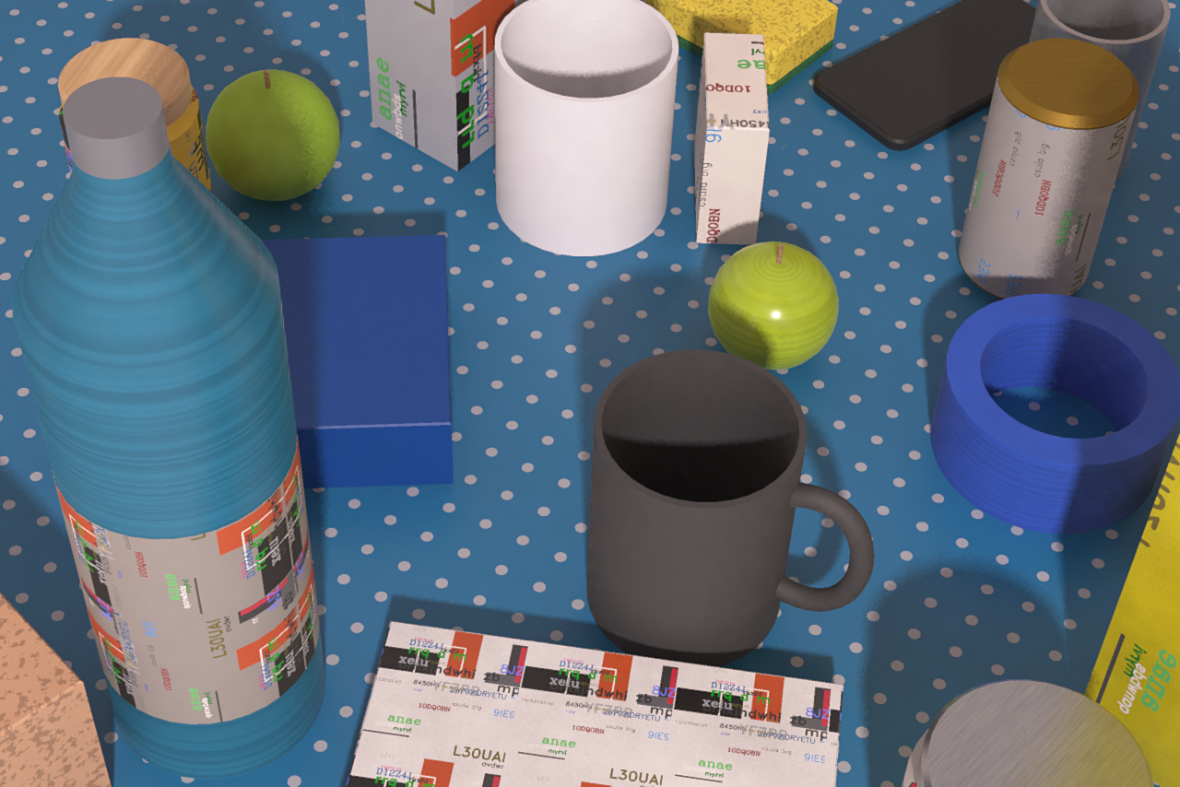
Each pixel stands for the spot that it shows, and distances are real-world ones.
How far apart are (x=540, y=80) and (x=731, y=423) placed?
27.1 centimetres

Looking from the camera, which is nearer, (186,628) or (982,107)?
(186,628)

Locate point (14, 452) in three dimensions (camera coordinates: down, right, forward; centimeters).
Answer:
(2.7, -26.5, 93.2)

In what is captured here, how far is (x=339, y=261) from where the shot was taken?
0.963 meters

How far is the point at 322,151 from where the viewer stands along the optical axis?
1.023 m

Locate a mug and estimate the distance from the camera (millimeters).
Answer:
(703, 551), 800 millimeters

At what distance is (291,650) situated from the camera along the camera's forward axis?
786mm

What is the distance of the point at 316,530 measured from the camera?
90.6 cm

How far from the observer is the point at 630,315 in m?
1.004

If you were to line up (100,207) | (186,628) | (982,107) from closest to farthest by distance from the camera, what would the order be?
(100,207), (186,628), (982,107)

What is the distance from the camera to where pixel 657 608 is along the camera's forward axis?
831 millimetres

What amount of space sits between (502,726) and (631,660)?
0.203 ft

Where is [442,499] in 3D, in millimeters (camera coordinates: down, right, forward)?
(48, -67, 920)

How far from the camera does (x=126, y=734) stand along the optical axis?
32.29 inches

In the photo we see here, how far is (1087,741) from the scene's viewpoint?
2.387 ft

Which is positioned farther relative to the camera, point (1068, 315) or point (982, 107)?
point (982, 107)

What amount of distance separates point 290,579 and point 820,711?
222 mm

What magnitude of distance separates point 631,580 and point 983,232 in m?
0.290
